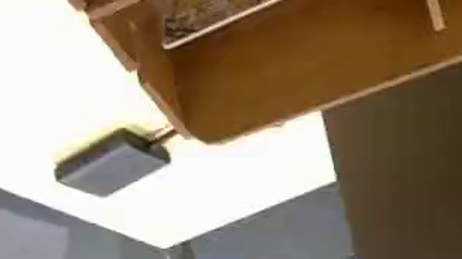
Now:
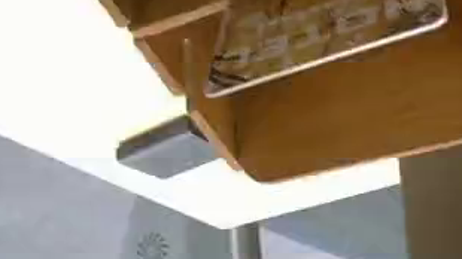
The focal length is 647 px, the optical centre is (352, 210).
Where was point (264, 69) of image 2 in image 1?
[211, 20]
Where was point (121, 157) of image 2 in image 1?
[61, 177]
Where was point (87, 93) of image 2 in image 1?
[22, 113]
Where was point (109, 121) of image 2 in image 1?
[45, 141]
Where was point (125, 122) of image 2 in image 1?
[62, 142]
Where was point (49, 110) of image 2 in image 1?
out of view
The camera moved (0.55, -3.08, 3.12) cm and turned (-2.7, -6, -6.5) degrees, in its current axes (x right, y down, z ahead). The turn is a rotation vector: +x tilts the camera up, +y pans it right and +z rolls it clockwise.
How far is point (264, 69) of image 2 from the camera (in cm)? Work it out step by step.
Same point in image 1: (211, 20)
Lens distortion: small
Without the rotation = (211, 20) rotated by (2.7, 6, 6.5) degrees = (303, -21)
Parallax in y = -21 − 69 = -90 px
Pixels from centre = -21 − 210 = -231 px
Depth = (focal length × move down − pixels from centre × move ahead) / parallax = (647 × (-3.08) − (-231) × 3.12) / (-90) = (-1992.76 − (-720.72)) / (-90) = -1272.04 / (-90) = 14.1 cm
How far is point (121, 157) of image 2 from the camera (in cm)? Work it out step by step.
Same point in image 1: (61, 177)
Lens distortion: small
Without the rotation = (61, 177) rotated by (2.7, 6, 6.5) degrees = (145, 120)
Parallax in y = 120 − 157 = -37 px
Pixels from centre = 120 − 210 = -90 px
Depth = (focal length × move down − pixels from centre × move ahead) / parallax = (647 × (-3.08) − (-90) × 3.12) / (-37) = (-1992.76 − (-280.8)) / (-37) = -1711.96 / (-37) = 46.3 cm
